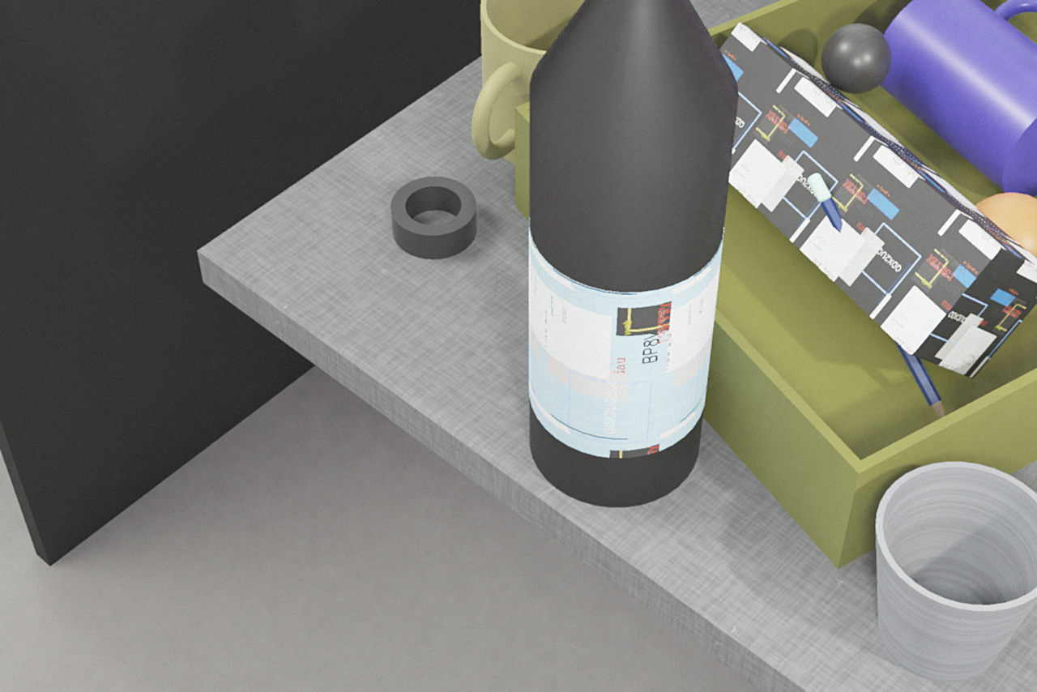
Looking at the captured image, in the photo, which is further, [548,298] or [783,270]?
[783,270]

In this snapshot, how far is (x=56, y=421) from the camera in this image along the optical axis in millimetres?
1511

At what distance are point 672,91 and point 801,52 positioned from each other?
391 mm

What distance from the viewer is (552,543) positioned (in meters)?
1.623

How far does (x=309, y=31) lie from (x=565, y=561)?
517mm

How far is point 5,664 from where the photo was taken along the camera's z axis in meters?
1.540

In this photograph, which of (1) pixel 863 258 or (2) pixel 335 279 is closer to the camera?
(1) pixel 863 258

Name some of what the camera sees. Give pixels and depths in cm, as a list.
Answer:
- cup (957, 559): 85.1 cm
- box (885, 208): 91.6 cm

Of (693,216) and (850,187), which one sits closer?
(693,216)

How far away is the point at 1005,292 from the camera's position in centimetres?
90.2

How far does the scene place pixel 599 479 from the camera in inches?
34.74

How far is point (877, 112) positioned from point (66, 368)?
2.388 feet

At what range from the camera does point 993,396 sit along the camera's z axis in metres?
0.847

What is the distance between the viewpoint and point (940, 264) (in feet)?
2.918

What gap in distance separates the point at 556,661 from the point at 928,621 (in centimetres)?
78.2

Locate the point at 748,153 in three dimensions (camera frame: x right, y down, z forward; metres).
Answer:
(0.125, -0.105, 0.977)

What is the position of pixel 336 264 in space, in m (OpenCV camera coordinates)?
(-0.103, -0.046, 1.014)

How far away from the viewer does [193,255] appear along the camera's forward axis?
5.039 ft
